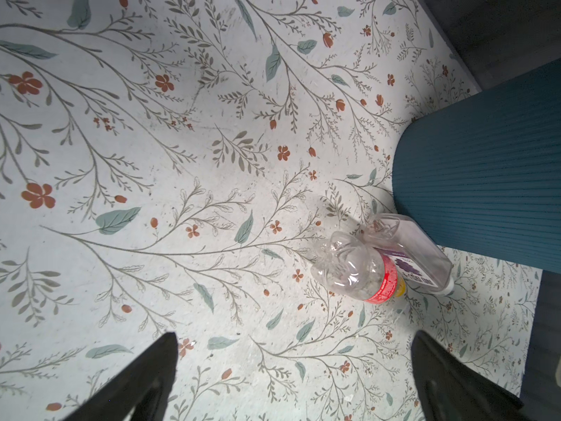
In camera coordinates, pixel [167, 280] has a depth of 8.9 inches.
The camera's distance to pixel [364, 320] comes out to 13.1 inches.
The segment joining pixel [57, 175] and pixel [241, 115] has a length of 6.3 inches.
Going straight from pixel [465, 104] to pixel [167, 280] covers 15.5 inches.
Pixel [206, 299] is at a depth of 9.5 inches.
When pixel [57, 175] and pixel [241, 115] are compared by camera distance, the farther is pixel [241, 115].
Pixel [465, 104] lies at roughly 11.4 inches from the camera.
